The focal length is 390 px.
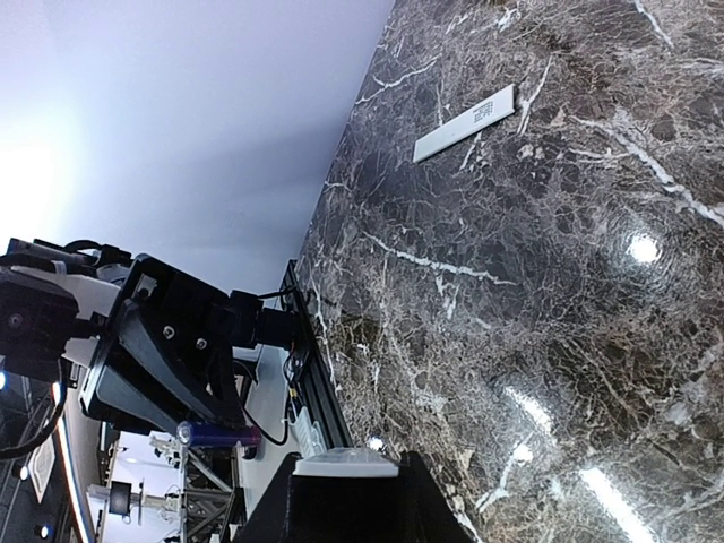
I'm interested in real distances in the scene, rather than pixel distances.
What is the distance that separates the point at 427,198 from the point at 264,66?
1.550 feet

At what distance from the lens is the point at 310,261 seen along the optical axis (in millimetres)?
687

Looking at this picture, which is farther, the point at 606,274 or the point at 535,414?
the point at 535,414

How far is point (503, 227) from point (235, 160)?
22.51 inches

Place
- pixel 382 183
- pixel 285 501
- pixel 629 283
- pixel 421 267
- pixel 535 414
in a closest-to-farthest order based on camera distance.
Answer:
pixel 285 501 → pixel 629 283 → pixel 535 414 → pixel 421 267 → pixel 382 183

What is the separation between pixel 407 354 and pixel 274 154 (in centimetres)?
51.2

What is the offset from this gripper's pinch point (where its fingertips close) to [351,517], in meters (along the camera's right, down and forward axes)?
(0.000, -0.010, -0.036)

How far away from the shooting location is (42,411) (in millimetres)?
3589

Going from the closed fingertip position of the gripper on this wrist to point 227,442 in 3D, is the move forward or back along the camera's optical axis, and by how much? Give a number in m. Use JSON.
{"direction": "forward", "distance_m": 0.051}

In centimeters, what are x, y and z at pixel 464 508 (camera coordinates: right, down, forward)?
(7.8, 16.3, 22.6)

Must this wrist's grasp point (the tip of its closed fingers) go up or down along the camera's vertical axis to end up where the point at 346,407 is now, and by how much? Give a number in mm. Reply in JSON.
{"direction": "down", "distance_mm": 103}

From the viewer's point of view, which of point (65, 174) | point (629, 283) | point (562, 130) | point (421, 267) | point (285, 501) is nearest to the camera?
point (285, 501)

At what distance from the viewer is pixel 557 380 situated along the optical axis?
195 mm

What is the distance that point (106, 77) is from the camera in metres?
0.56

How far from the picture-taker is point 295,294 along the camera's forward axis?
71.1cm

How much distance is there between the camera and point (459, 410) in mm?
263

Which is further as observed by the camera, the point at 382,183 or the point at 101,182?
the point at 101,182

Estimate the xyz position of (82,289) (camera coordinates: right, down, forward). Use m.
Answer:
(-0.145, 0.009, 0.174)

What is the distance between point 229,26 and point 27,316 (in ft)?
2.19

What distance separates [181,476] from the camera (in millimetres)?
3202

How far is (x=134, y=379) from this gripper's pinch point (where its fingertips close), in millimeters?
127

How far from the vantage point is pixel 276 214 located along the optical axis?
2.490 ft

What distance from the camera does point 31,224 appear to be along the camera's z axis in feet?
2.05

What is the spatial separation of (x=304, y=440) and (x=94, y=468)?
5571 mm

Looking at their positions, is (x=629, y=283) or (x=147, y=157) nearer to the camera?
(x=629, y=283)

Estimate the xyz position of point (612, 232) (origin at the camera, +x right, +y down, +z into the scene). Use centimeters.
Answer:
(14.4, -2.2, 18.0)

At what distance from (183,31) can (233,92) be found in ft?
0.52
